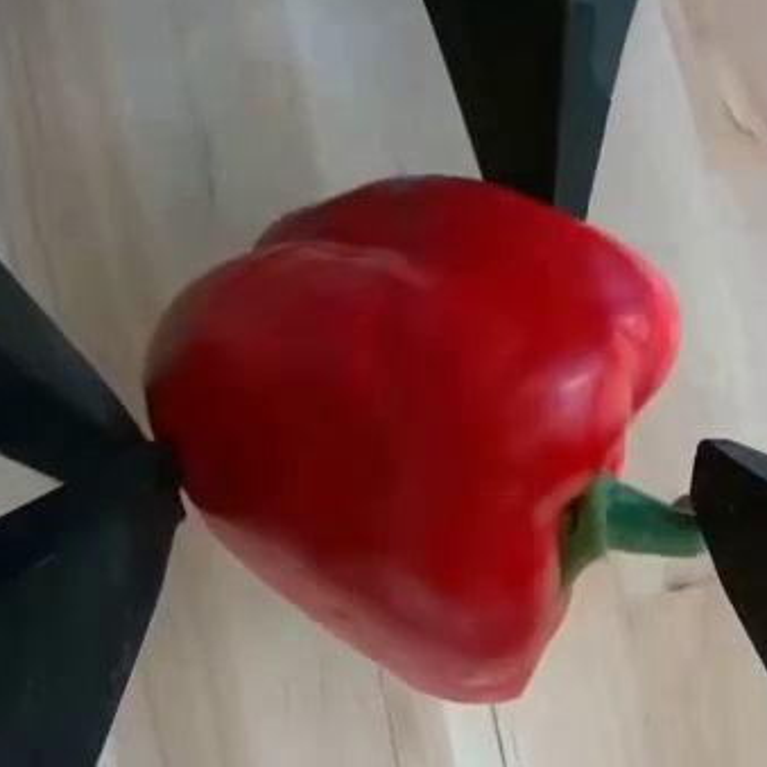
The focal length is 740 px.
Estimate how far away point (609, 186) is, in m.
0.172
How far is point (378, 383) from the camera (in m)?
0.090
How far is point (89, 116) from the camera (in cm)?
17.3
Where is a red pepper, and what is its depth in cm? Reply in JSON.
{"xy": [412, 363], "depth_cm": 8.8}
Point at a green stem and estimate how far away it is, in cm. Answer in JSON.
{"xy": [618, 519], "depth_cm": 9.8}
